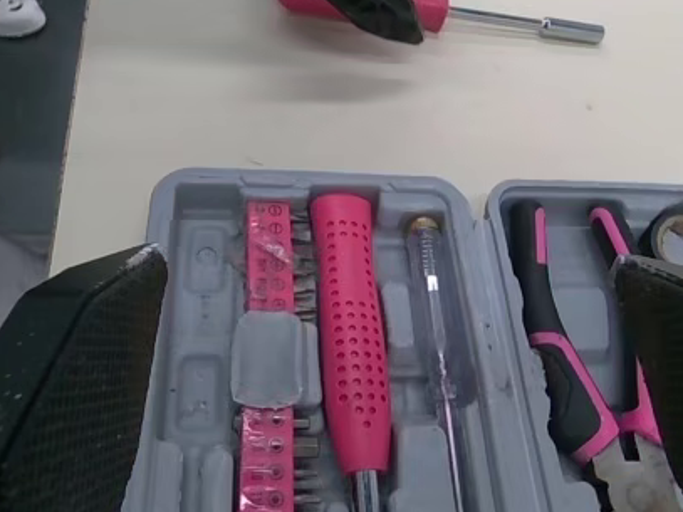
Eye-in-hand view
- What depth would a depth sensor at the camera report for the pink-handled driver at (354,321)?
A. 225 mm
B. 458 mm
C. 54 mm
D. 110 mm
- A
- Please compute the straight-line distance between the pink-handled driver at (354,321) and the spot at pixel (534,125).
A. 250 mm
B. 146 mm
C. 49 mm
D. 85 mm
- B
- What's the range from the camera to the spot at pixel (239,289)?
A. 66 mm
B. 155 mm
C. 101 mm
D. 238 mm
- D
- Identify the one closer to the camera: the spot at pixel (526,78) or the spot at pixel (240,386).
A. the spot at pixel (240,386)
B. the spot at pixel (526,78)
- A
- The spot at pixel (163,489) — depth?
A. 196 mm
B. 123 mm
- A
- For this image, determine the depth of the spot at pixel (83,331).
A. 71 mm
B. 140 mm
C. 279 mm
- A
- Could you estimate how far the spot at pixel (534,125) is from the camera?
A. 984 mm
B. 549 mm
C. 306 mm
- C
